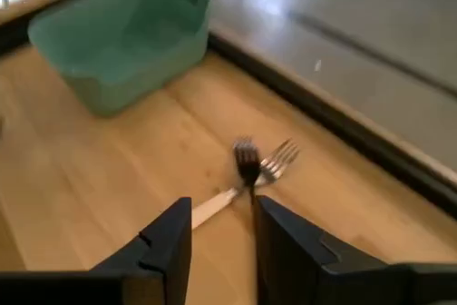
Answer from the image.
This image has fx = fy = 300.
**Question:** Is the gripper's right side, from the camera's view, the side facing the white-handled fork at pixel [282, 157]?
**Answer:** yes

**Question:** Which side edge, left or right, could the green bin at pixel [119, 41] reach only after the longer sideways trip?
**Answer:** right

